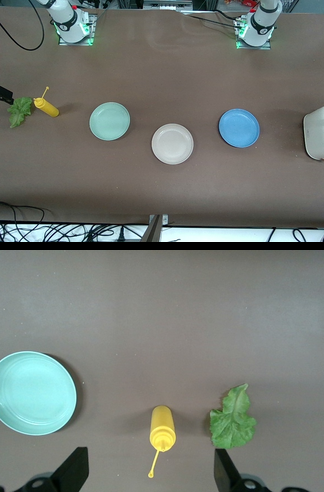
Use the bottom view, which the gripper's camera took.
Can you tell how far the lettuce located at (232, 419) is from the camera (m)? Roughly 0.520 metres.
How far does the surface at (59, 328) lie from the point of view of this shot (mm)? Its depth is about 495 millimetres.
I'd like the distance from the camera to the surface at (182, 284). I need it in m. Roughly 0.482 metres.
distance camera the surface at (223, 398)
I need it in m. About 0.524 metres.
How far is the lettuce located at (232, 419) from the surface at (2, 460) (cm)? Estimated: 58.4 centimetres.
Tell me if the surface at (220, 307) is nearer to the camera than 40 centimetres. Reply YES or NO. NO
